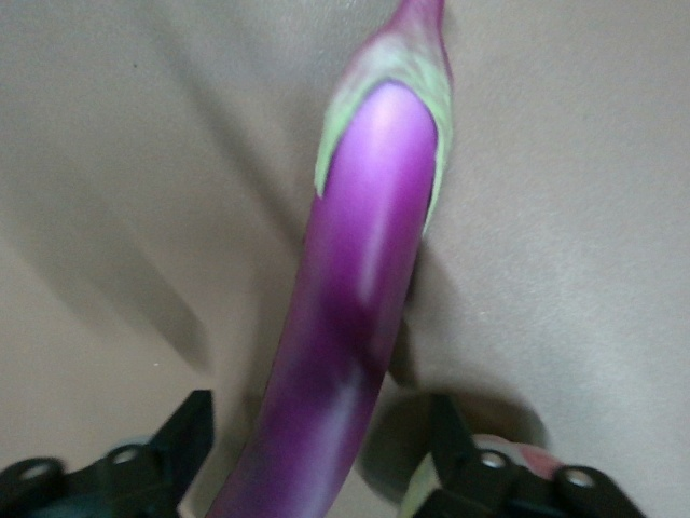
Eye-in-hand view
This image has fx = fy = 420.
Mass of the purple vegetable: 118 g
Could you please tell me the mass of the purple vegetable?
118 g
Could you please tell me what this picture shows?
A long purple eggplant with a green cap lies on a pale surface between the two black jaws of a gripper.
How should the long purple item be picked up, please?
Gently, around the middle of its body.
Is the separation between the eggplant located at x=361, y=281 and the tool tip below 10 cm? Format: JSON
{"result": true}
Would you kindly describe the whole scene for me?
A glossy purple eggplant with a green and purple cap rests on a plain, greyish-beige surface, running from the top of the view to the bottom. Black gripper jaws reach in from the lower left and lower right, and a pale and pinkish object is partly hidden behind the right one. Soft shadows fall across the surface.
